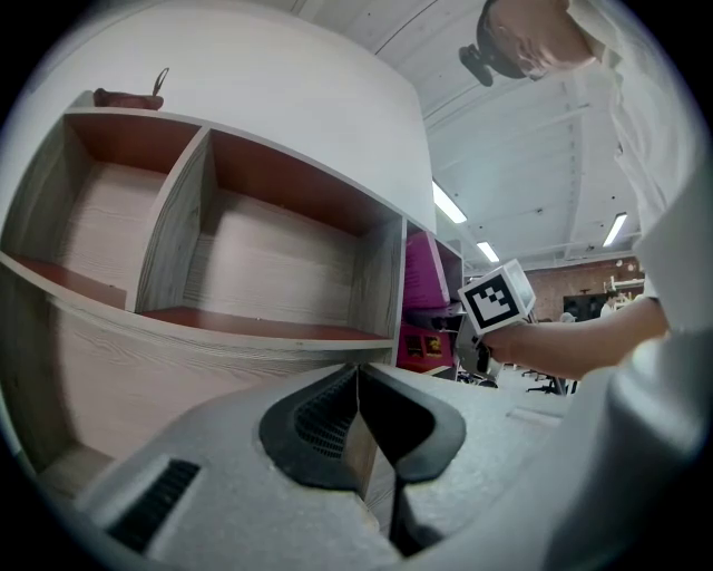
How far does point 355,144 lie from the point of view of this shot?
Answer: Approx. 41.2 centimeters.
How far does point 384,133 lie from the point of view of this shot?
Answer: Approx. 50.1 centimeters.
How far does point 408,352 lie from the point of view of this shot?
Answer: Approx. 30.6 centimeters.
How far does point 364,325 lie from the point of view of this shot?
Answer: Approx. 29.8 centimeters.
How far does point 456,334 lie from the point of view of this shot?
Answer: Approx. 23.7 centimeters.
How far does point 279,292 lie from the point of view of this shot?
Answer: Approx. 27.6 centimeters.
